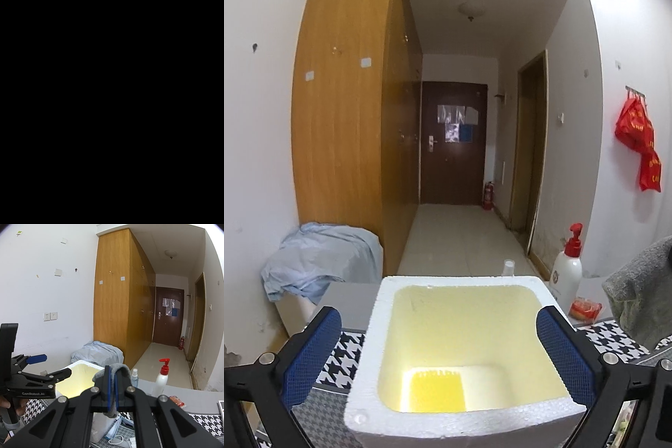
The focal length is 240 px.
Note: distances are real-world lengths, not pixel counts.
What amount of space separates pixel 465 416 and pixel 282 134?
149.6 cm

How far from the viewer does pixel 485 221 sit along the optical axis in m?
3.23

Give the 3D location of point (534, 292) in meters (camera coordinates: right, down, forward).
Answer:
(0.093, 0.071, 0.232)

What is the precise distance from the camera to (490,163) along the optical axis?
3.74m

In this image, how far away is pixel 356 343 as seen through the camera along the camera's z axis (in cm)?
33.4

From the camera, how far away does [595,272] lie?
1.41 meters

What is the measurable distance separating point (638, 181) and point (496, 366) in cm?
160.6

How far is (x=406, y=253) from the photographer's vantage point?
2.24m

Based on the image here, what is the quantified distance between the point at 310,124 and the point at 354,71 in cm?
40.4

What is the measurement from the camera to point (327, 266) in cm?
98.6

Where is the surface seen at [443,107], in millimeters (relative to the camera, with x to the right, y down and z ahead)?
(-52, -1832, 3418)

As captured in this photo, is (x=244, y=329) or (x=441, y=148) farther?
(x=441, y=148)

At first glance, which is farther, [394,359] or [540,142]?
[540,142]

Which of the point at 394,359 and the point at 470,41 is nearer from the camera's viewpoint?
the point at 394,359

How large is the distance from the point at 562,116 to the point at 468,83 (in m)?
2.29

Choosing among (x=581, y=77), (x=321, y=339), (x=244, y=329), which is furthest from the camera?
(x=581, y=77)

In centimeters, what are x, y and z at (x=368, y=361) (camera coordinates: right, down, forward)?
(-5.6, 9.6, 14.0)

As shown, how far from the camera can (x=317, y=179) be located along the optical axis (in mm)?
1254

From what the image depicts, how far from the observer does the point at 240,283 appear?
75.3 cm

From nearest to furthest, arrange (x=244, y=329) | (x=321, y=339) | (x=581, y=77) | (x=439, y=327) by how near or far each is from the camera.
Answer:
(x=321, y=339)
(x=439, y=327)
(x=244, y=329)
(x=581, y=77)

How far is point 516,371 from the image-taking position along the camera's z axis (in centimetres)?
23.5

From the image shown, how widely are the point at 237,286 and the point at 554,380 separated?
3.945ft

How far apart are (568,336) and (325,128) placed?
144.2 centimetres
